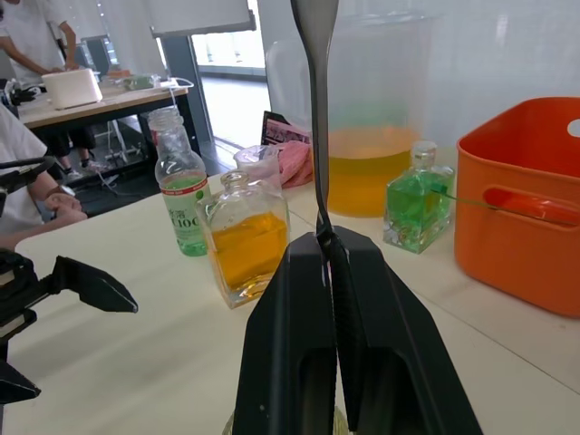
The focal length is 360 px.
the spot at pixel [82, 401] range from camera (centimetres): 31.8
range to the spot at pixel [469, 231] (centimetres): 37.0
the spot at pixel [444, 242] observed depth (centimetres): 46.5
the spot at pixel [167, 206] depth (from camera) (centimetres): 48.7
